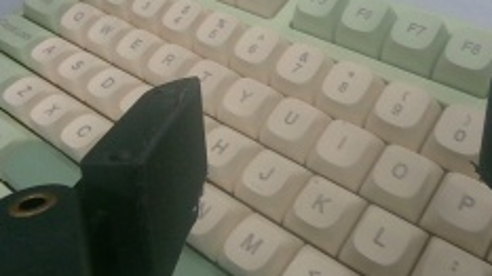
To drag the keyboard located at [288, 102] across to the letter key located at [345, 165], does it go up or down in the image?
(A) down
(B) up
A
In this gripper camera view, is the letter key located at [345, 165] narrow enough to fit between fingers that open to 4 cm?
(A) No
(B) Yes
B
